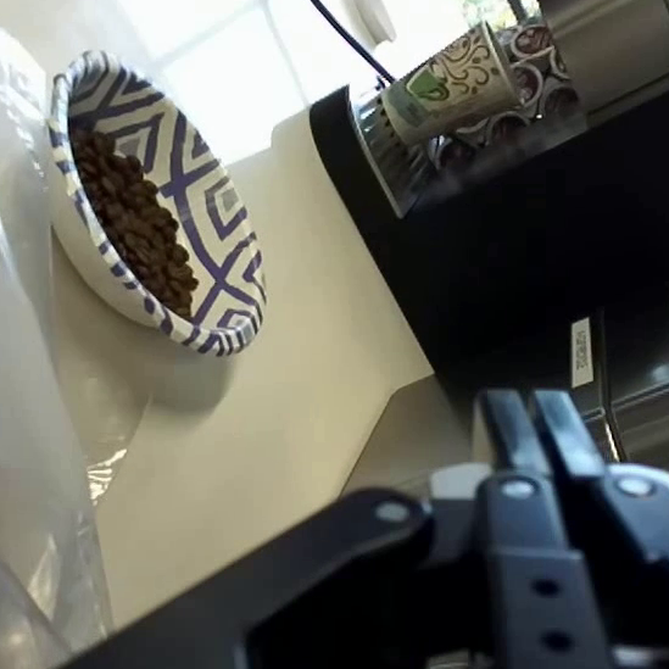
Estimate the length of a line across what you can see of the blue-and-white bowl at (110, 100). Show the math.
True size ≈ 14.0 cm
Edge pixels: (53, 81), (241, 349)
Size in pixels = √((241 − 53)² + (349 − 81)²) = 327 px
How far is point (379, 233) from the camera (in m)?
0.759
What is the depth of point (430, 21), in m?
1.455
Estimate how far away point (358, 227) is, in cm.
76.0
